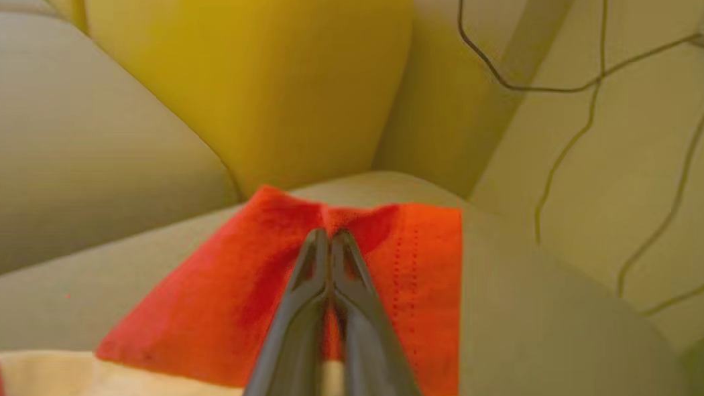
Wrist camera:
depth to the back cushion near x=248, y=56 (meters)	0.493
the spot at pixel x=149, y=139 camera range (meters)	0.531
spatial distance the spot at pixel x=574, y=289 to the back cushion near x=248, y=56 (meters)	0.557
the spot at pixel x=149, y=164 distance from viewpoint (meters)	0.485
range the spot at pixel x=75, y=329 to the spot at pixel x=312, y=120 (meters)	0.390
